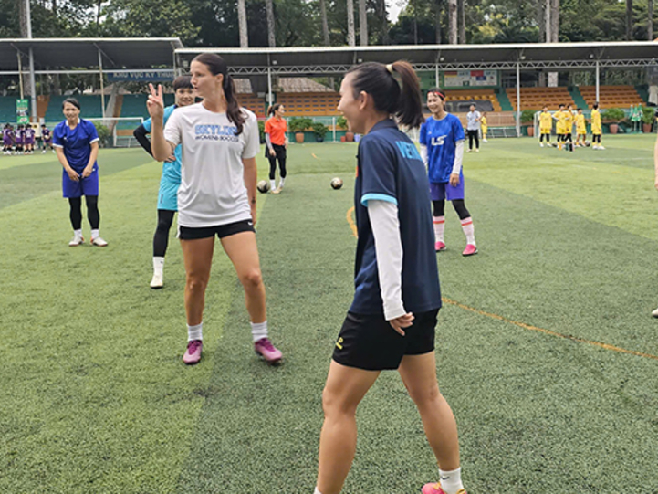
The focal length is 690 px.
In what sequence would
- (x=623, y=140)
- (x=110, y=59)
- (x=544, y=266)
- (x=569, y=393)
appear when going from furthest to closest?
(x=110, y=59), (x=623, y=140), (x=544, y=266), (x=569, y=393)

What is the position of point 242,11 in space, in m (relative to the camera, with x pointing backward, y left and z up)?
(-48.23, 5.96, 16.24)

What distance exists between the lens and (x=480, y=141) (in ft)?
130

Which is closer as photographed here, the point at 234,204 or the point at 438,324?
the point at 234,204

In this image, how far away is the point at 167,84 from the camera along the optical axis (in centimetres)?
4612

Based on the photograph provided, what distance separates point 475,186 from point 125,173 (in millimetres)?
11798

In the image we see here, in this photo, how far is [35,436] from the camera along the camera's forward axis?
375cm

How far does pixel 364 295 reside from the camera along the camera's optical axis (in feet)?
8.53

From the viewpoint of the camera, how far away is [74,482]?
3.25 metres

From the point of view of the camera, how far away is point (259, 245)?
31.3 ft

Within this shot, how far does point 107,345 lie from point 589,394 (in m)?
3.45

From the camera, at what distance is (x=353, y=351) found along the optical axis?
261cm

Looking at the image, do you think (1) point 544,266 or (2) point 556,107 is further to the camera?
(2) point 556,107

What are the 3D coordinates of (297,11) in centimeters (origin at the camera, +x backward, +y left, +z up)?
(-5969, 272, 2017)

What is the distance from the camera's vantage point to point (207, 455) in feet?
11.3

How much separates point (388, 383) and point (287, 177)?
50.6 feet

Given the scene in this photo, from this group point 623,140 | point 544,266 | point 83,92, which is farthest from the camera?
point 83,92

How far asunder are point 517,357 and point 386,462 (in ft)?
5.72

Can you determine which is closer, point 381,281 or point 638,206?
point 381,281

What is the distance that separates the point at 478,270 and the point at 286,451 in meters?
4.50

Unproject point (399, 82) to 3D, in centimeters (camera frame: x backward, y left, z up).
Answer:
(-268, -27, 64)

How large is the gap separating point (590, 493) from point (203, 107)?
3.23 m

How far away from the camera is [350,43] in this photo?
49824mm
